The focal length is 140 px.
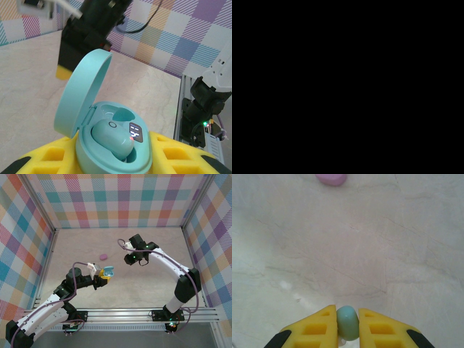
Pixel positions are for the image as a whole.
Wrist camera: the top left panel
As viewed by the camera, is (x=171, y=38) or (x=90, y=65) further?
(x=171, y=38)

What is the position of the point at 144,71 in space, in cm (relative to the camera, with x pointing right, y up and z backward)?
(14.3, 7.5, -65.8)

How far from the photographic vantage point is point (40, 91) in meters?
0.42

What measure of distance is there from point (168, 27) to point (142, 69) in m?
0.23

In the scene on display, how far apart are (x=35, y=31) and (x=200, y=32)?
0.78 meters

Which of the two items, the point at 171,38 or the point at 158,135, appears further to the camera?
the point at 171,38

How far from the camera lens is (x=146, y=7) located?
0.65m

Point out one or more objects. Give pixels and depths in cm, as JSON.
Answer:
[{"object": "open teal case", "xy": [81, 94], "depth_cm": 5.7}]

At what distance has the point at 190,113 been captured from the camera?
44.2 centimetres

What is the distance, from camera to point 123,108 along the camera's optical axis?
0.333ft

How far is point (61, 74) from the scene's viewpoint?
225mm

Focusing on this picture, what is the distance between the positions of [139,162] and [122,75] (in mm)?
529

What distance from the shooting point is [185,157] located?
63mm

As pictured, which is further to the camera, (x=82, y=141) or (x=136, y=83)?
(x=136, y=83)

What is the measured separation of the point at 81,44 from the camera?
19.9 centimetres

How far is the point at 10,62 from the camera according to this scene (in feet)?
1.61

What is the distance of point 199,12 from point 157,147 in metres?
0.69

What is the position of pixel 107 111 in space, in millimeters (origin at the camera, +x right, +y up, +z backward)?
(-4, -17, -98)
